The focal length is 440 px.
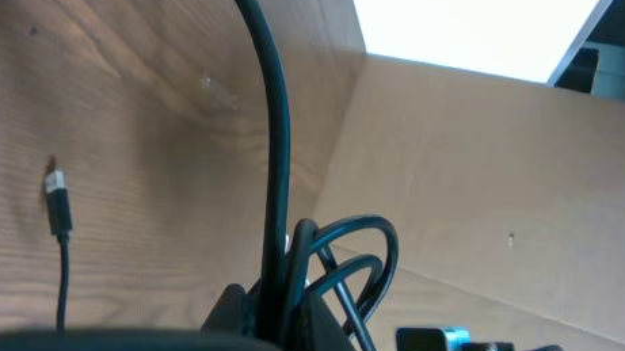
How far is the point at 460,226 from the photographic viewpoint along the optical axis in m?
0.85

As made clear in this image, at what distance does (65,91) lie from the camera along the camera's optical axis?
269 millimetres

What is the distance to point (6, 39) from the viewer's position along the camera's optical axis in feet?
0.73

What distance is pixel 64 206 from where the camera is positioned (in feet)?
0.93

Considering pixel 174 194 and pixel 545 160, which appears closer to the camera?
pixel 174 194

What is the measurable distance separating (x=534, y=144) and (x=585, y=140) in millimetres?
82

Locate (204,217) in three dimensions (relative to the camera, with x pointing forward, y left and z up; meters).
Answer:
(0.489, 0.123, -0.047)

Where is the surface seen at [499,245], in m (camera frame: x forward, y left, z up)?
(0.827, -0.336, -0.127)

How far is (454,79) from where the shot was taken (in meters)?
0.91

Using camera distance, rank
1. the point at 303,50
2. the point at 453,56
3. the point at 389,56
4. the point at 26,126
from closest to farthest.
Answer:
the point at 26,126 < the point at 303,50 < the point at 453,56 < the point at 389,56

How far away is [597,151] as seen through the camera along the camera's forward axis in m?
0.82

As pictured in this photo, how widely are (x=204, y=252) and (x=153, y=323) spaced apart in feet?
0.32

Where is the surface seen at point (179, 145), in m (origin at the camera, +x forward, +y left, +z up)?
(0.405, 0.126, 0.028)

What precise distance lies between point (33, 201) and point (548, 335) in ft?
2.67

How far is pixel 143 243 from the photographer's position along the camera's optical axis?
393 mm

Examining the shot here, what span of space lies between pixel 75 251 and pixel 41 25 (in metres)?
0.16

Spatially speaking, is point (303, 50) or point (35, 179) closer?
point (35, 179)

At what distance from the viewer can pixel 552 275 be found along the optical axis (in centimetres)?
79.9

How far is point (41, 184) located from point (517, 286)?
0.78 m

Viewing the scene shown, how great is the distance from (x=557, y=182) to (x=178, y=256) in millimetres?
693

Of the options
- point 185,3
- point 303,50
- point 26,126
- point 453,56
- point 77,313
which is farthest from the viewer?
point 453,56

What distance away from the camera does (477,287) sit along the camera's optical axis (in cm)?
82.1

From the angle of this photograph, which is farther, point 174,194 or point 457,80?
point 457,80
